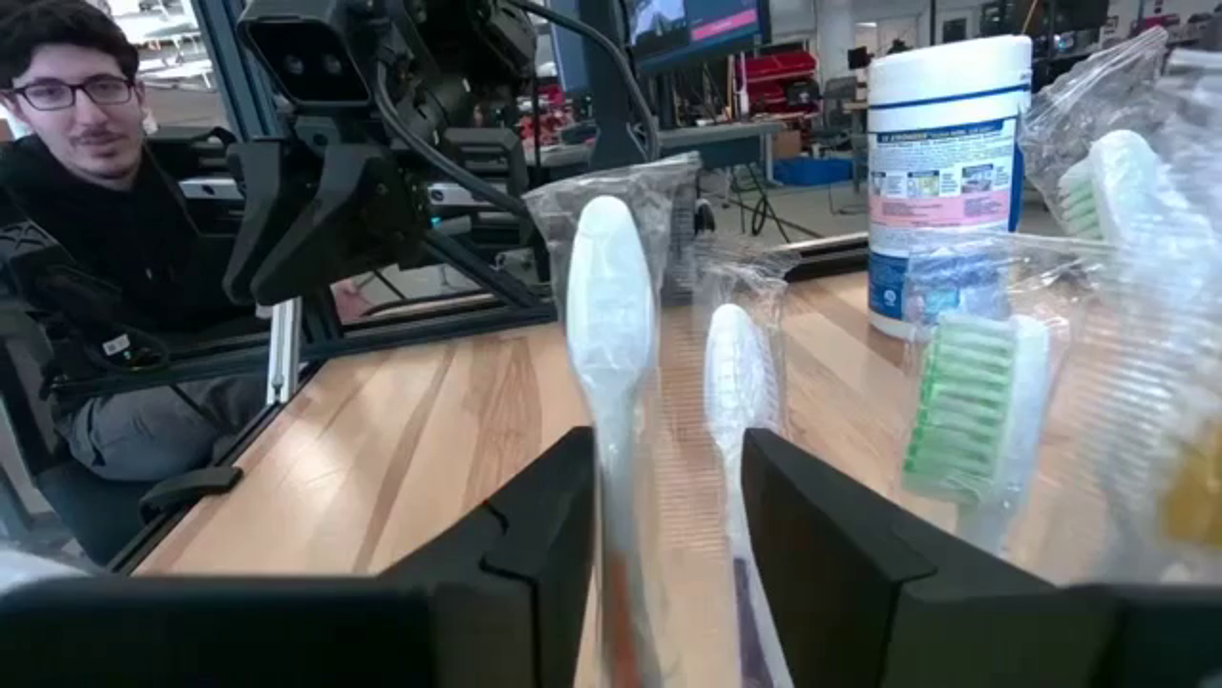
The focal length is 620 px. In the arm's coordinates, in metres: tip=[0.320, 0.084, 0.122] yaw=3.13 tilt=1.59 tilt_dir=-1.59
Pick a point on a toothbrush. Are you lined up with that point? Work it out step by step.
Toothbrush: at (739, 373)
Spot straight below the gripper: (670, 452)
Error right in the image ≈ 0.016 m
Error up in the image ≈ 0.011 m
Image right, in the arm's axes = (cos(yaw), sin(yaw)) = (cos(3.13), sin(3.13)) = (-1.000, 0.012)
Image up, in the arm's axes = (-sin(yaw), cos(yaw)) = (-0.012, -1.000)
Move = error right × image right + error up × image up = 0.016 × (-1.000, 0.012) + 0.011 × (-0.012, -1.000) = (-0.016, -0.011) m
Target = tip + move = (0.320, 0.084) + (-0.016, -0.011) = (0.304, 0.073) m
Distance to move = √((-0.016)² + (-0.011)²) = 0.019 m
Lined up (within 0.02 m)? 0.019 < 0.02, so yes
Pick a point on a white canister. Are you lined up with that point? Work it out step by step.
White canister: at (948, 88)
Spot straight below the gripper: (670, 452)
Error right in the image ≈ 0.230 m
Error up in the image ≈ 0.358 m
Image right, in the arm's axes = (cos(yaw), sin(yaw)) = (cos(3.13), sin(3.13)) = (-1.000, 0.012)
Image up, in the arm's axes = (-sin(yaw), cos(yaw)) = (-0.012, -1.000)
Move = error right × image right + error up × image up = 0.230 × (-1.000, 0.012) + 0.358 × (-0.012, -1.000) = (-0.234, -0.355) m
Target = tip + move = (0.320, 0.084) + (-0.234, -0.355) = (0.086, -0.271) m
Distance to move = √((-0.234)² + (-0.355)²) = 0.425 m
Lined up (within 0.02 m)? 0.425 ≥ 0.02, so no
